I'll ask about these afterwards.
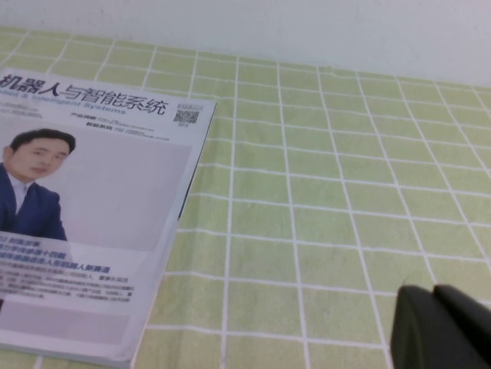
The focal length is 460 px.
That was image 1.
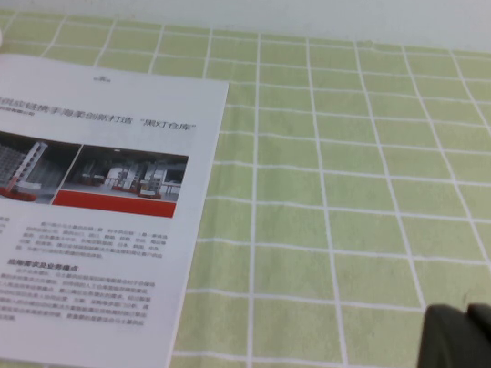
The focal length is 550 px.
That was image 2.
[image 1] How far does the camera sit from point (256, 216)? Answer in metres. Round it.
Around 0.36 meters.
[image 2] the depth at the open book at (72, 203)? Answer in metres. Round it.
Around 0.35 meters.
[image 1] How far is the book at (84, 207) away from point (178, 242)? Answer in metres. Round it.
Around 0.07 meters.
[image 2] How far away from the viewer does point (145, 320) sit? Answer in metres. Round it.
Around 0.29 meters.
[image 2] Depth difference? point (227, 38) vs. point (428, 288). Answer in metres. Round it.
Around 0.22 meters.
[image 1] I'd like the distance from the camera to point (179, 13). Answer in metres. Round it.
Around 0.53 meters.
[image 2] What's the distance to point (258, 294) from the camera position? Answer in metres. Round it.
Around 0.31 meters.
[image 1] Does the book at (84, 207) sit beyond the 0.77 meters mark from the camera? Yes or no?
No.
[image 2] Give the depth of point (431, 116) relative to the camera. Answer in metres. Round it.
Around 0.48 meters.
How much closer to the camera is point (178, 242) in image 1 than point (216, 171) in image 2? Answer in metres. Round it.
0.07 meters.
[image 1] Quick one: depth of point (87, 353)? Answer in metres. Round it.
Around 0.25 meters.
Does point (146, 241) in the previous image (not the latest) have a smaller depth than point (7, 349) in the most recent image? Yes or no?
No.
